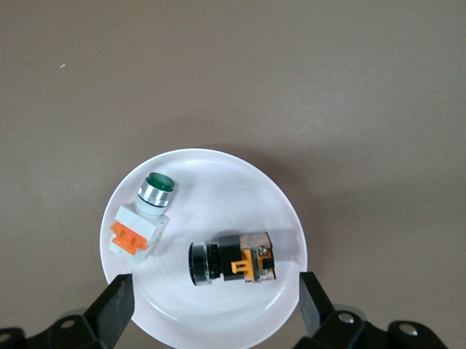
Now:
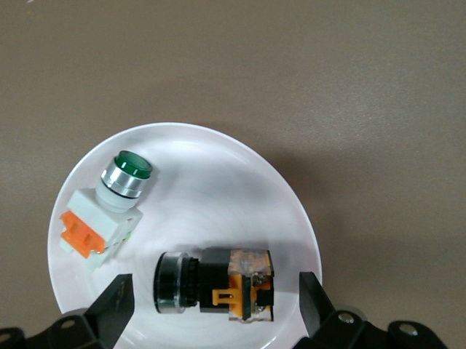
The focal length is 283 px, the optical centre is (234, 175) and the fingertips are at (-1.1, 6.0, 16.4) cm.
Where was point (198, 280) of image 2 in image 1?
[220, 258]
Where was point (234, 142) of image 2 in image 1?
[233, 157]
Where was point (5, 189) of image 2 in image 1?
[56, 212]
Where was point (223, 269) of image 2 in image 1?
[236, 247]
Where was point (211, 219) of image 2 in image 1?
[222, 215]
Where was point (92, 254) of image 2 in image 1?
[138, 251]
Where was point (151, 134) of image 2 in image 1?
[170, 158]
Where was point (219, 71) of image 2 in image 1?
[214, 106]
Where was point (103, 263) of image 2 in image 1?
[144, 258]
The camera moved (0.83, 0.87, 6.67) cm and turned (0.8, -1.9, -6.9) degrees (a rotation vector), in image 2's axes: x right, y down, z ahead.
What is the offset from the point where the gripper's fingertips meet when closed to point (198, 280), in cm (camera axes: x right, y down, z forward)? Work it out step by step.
Same point in image 1: (220, 258)
Lens distortion: small
Without the rotation = (220, 258) rotated by (-0.8, 1.9, 6.9) degrees = (219, 260)
Parallax in x = 219 - 198 = 21 px
Pixels from centre = 219 - 234 = -15 px
Depth = (focal length · move right - pixels from centre · move ahead) / parallax = (283 · 0.83 - (-15) · 6.67) / 21 = (234.89 - (-100.05)) / 21 = 334.94 / 21 = 15.9 cm
Right of the camera = (x - centre x) · depth / focal length = (198 - 234) · 15.9 / 283 = -2.0 cm
Down from the camera = (y - centre y) · depth / focal length = (280 - 175) · 15.9 / 283 = 5.9 cm
Offset = (right, down, depth) - fingertips = (-2.0, 5.9, 15.9) - (-1.1, 6.0, 16.4) = (-0.9, -0.1, -0.5) cm
If I closed now, would that point be between the fingertips? yes
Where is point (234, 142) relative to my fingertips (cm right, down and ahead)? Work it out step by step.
Same point in image 1: (233, 157)
Lens distortion: small
Without the rotation = (233, 157) rotated by (-0.8, 1.9, 6.9) degrees = (244, 162)
Parallax in y = 162 - 142 = 20 px
Pixels from centre = 162 - 175 = -13 px
Depth = (focal length · move down - pixels from centre · move ahead) / parallax = (283 · 0.87 - (-13) · 6.67) / 20 = (246.21 - (-86.71)) / 20 = 332.92 / 20 = 16.6 cm
Right of the camera = (x - centre x) · depth / focal length = (234 - 234) · 16.6 / 283 = 0.0 cm
Down from the camera = (y - centre y) · depth / focal length = (142 - 175) · 16.6 / 283 = -1.9 cm
Offset = (right, down, depth) - fingertips = (0.0, -1.9, 16.6) - (-1.1, 6.0, 16.4) = (1.1, -7.9, 0.2) cm
If I closed now, would that point be between the fingertips? no
